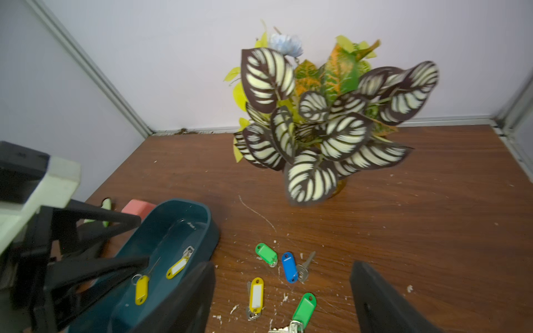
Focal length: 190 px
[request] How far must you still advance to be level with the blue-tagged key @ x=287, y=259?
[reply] 17.1 centimeters.
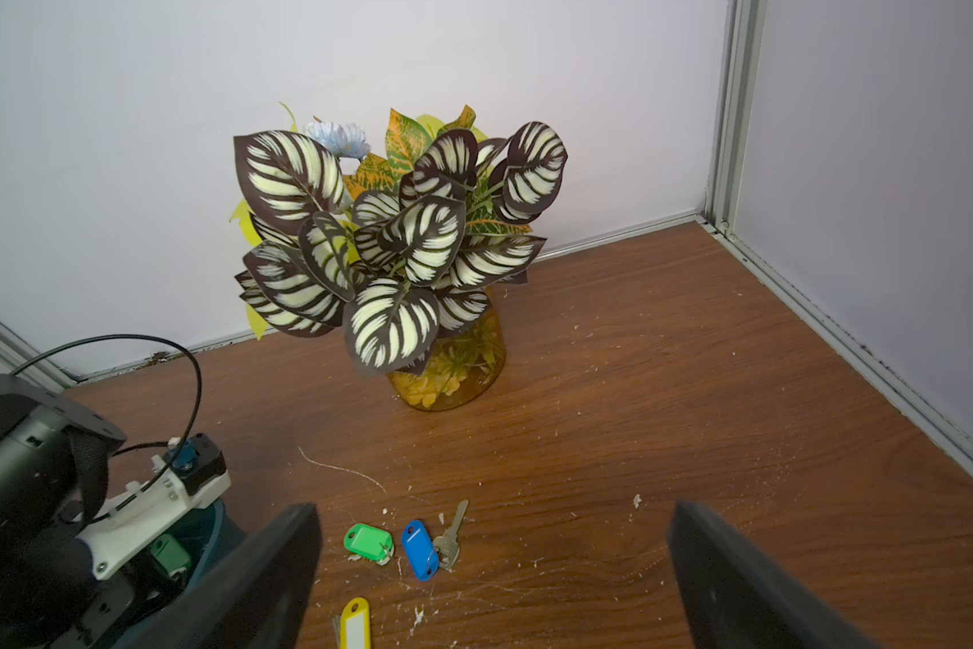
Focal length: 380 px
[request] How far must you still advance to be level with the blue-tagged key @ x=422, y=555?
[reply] 13.7 centimeters.
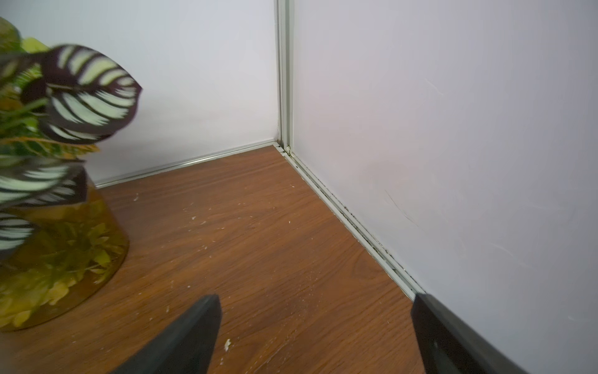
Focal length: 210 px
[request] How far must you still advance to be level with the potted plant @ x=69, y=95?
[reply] 10.7 centimeters.
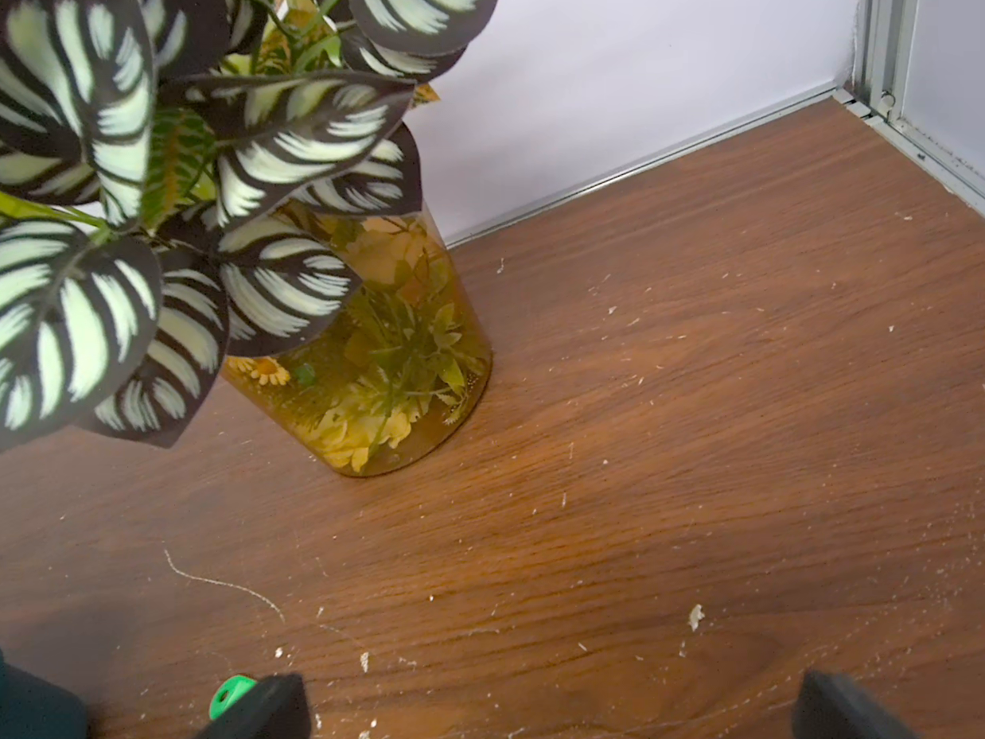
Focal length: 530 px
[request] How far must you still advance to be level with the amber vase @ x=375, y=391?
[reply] 22.3 centimeters.
